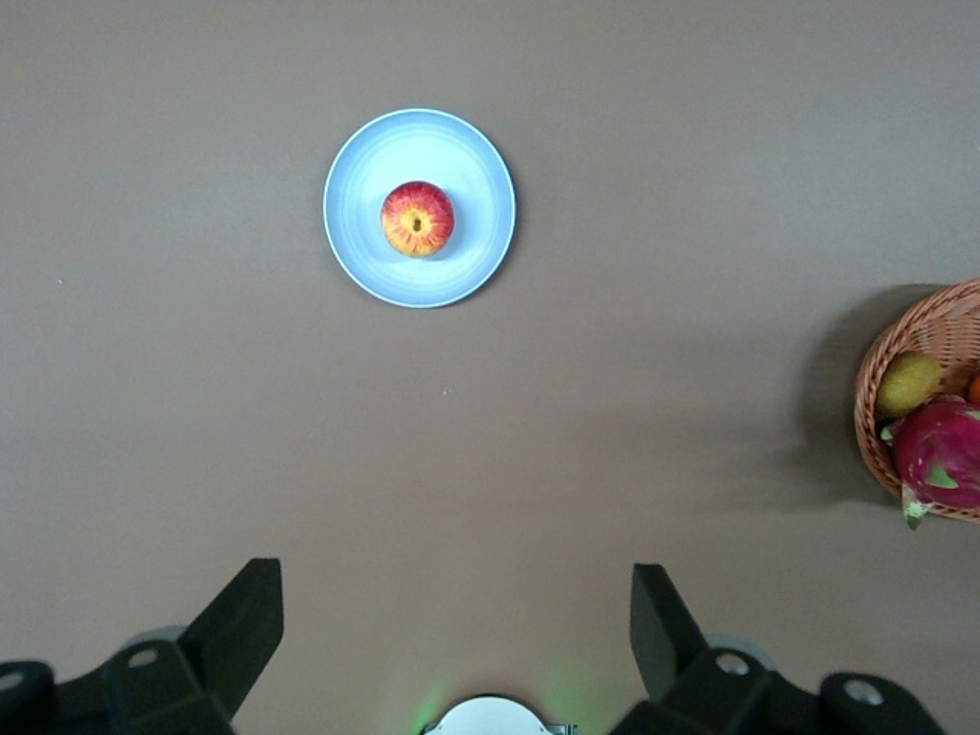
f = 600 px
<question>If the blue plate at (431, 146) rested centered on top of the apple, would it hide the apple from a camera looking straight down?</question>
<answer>yes</answer>
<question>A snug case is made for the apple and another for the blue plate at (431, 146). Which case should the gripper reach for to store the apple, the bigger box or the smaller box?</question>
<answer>the smaller box</answer>
